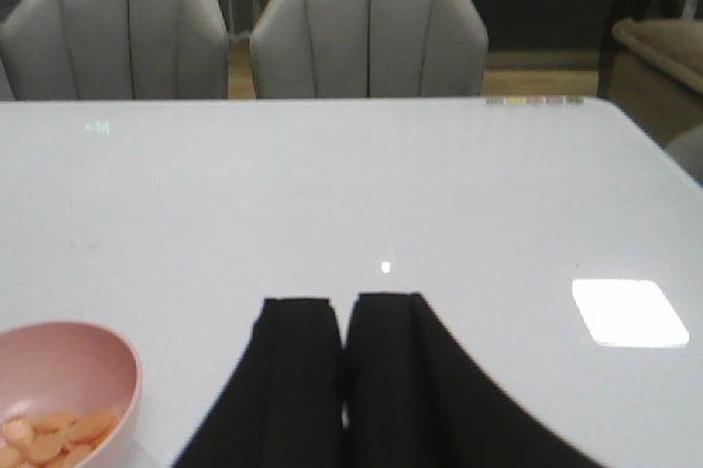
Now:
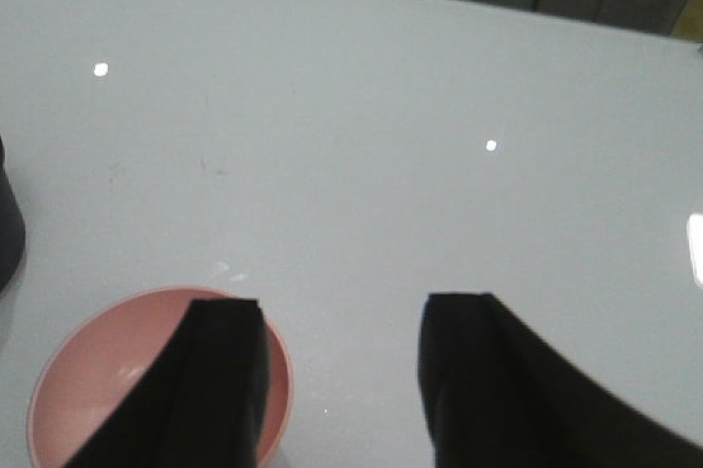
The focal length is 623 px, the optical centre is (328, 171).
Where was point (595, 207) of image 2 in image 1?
[423, 215]
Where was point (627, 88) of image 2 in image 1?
[436, 137]
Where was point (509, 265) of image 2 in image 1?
[359, 265]
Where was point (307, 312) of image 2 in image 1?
[184, 332]
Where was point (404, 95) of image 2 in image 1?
[255, 169]
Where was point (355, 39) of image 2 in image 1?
[207, 138]
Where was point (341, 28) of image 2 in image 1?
[194, 132]
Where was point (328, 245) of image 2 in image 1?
[198, 281]
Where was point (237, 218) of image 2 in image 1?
[111, 278]
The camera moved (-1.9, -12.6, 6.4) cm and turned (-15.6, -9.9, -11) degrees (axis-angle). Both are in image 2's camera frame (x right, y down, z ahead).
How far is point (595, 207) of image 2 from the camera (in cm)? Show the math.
Same point in image 1: (423, 215)
Lens distortion: small
Corrected for the turn = (423, 215) rotated by (15.6, 9.9, 11) degrees = (545, 72)
Shift in y = 72 − 207 = -135 px
Pixels from centre = 72 − 171 = -99 px
Depth = (focal length × move down − pixels from centre × move ahead) ÷ shift = (623 × (-12.6) − (-99) × 6.4) ÷ (-135) = (-7849.8 − (-633.6)) ÷ (-135) = -7216.2 ÷ (-135) = 53.5 cm
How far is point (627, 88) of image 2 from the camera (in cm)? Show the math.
Same point in image 1: (436, 137)
Lens distortion: small
Corrected for the turn = (436, 137) rotated by (15.6, 9.9, 11) degrees = (583, -10)
Shift in y = -10 − 88 = -98 px
Pixels from centre = -10 − 171 = -181 px
Depth = (focal length × move down − pixels from centre × move ahead) ÷ shift = (623 × (-12.6) − (-181) × 6.4) ÷ (-98) = (-7849.8 − (-1158.4)) ÷ (-98) = -6691.4 ÷ (-98) = 68.3 cm
